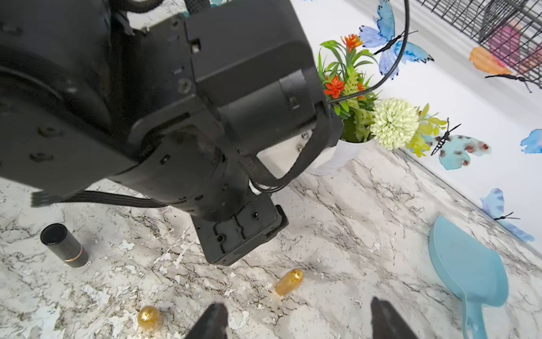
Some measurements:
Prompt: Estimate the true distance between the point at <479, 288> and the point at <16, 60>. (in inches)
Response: 22.7

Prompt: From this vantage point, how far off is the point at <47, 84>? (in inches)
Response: 3.0

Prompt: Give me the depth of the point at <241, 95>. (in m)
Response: 0.121

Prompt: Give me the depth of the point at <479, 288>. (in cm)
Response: 43.3

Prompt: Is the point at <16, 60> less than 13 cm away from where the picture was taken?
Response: yes

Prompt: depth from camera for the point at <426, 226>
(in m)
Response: 0.483

